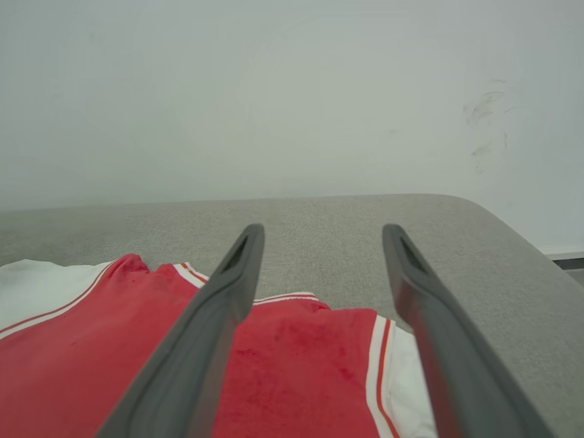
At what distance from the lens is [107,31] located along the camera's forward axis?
0.52 meters

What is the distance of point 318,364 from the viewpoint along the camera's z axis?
0.21m

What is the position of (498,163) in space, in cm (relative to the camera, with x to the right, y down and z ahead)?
(46.8, -12.5, 62.8)

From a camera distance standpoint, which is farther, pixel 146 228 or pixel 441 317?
pixel 146 228

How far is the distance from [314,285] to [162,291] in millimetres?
137

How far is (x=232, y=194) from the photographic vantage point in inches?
25.99

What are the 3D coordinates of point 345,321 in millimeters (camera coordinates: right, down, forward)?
(42, 80, 230)

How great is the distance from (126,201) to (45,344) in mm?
486

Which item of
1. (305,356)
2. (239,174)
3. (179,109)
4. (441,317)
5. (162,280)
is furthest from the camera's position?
(239,174)

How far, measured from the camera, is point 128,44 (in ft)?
1.74

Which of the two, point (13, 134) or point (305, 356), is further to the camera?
point (13, 134)

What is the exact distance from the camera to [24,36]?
1.721 feet

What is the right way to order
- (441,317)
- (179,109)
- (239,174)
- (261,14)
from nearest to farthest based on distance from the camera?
(441,317) → (261,14) → (179,109) → (239,174)

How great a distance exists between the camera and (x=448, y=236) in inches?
14.40

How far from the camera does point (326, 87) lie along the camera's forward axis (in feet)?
1.83

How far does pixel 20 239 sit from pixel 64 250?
0.274 ft

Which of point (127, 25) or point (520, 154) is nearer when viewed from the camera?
point (127, 25)

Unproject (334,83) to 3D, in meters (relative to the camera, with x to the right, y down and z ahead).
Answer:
(0.082, -0.257, 0.555)

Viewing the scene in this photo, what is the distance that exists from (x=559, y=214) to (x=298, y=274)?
2.594 ft

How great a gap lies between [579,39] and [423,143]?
358 mm

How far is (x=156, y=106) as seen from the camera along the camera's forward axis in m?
0.58

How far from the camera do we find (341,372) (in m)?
0.20

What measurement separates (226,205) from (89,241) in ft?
0.59
